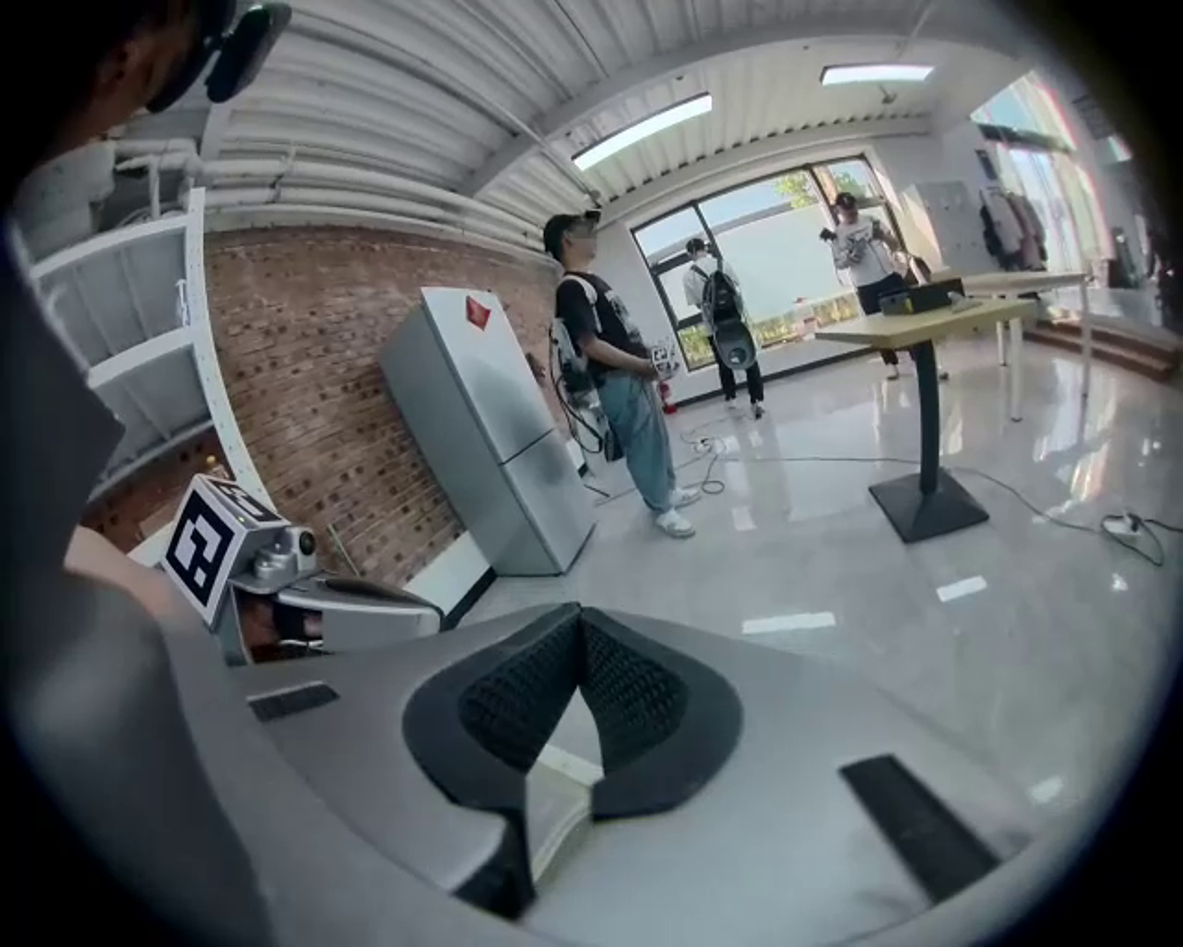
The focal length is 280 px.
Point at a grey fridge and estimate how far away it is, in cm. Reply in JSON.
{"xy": [490, 446], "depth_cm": 114.9}
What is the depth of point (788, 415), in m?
1.932
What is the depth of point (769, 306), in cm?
273.9
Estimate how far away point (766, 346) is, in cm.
294.7
